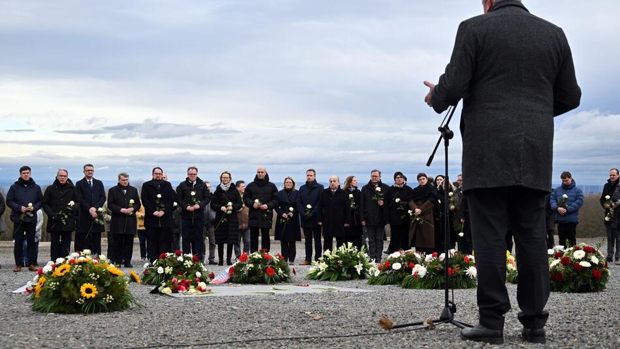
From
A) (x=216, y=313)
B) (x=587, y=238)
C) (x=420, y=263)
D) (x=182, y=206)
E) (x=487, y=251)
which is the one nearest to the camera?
(x=487, y=251)

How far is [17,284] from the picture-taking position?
37.8ft

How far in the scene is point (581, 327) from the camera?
5480 mm

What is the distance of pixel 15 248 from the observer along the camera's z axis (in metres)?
15.5

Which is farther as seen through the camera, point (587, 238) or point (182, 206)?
point (587, 238)

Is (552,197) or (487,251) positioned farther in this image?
(552,197)

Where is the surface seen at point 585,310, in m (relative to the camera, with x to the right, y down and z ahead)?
(2.56, 1.26, 6.75)

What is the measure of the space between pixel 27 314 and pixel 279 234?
11461 mm

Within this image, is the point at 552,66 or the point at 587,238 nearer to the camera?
the point at 552,66

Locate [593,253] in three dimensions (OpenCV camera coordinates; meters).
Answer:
(3.95, 1.10, 10.11)

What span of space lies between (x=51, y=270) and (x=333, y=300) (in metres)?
3.11

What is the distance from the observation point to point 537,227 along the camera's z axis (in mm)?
4797

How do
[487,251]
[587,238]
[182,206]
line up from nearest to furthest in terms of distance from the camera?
[487,251], [182,206], [587,238]

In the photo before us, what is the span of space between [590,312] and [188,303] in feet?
13.8

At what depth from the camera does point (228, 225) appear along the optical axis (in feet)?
55.1

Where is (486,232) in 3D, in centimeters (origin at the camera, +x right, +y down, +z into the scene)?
(116, 38, 475)

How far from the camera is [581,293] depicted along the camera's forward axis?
31.3 feet

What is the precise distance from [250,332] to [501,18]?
284cm

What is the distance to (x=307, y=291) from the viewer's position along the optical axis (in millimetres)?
9945

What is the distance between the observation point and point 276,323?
5.90 metres

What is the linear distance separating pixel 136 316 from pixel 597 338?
13.3ft

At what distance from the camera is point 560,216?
17172 millimetres

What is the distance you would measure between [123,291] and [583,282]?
603 cm
